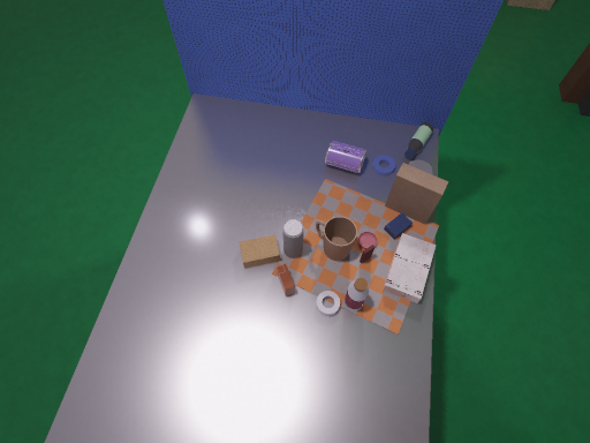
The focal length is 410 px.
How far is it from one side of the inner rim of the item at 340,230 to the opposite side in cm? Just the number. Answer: 8.0
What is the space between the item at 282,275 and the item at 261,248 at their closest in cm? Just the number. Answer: 3.3
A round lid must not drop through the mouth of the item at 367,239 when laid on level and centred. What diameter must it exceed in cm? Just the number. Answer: 5.0
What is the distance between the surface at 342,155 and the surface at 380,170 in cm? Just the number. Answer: 13.1
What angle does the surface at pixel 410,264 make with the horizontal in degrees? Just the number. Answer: 0
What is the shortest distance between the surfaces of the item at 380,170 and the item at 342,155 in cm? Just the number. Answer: 2.9
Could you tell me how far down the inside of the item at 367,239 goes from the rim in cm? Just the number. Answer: 0.8
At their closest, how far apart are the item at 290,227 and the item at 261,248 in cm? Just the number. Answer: 1.5
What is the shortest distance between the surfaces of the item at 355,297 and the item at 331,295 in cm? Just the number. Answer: 1.3
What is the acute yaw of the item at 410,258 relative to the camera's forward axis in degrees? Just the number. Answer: 23
